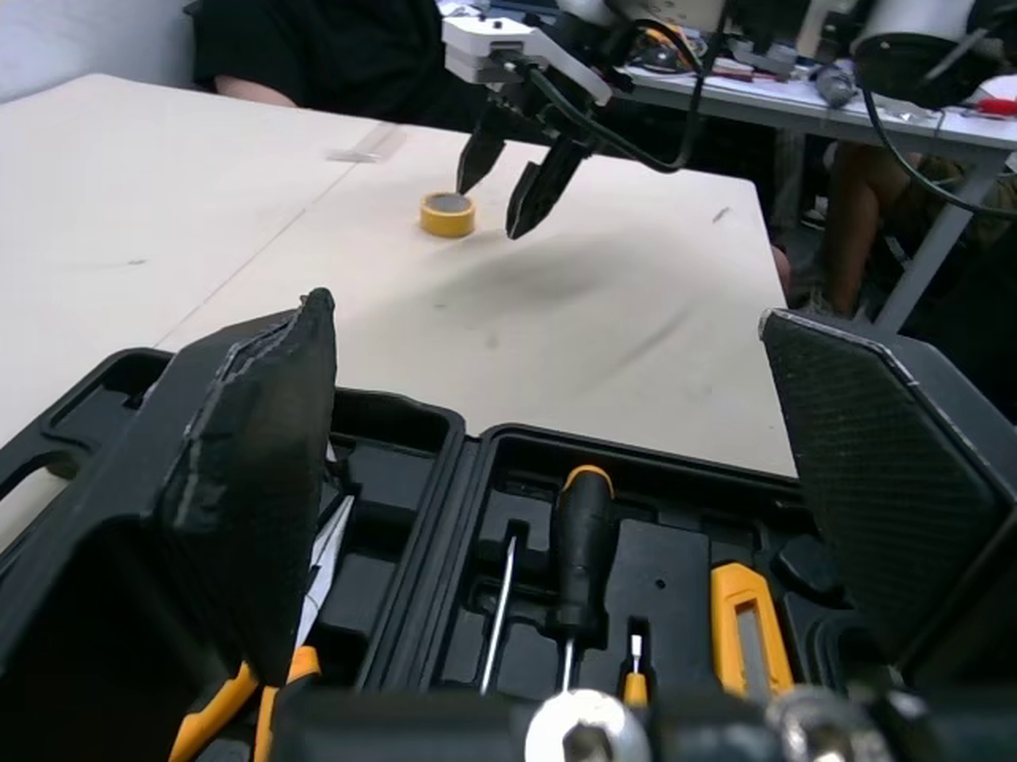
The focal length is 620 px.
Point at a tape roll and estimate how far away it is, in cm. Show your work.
Pixel: (447, 213)
Endpoints: (420, 215), (474, 215)
Size in the image = 474 - 420 = 54 px
True size ≈ 4.3 cm
Depth = focal length * true size / size in the image = 620 * 4.3 / 54 = 49.4 cm
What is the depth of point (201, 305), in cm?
39.5
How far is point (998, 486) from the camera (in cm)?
5.6
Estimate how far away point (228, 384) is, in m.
0.064
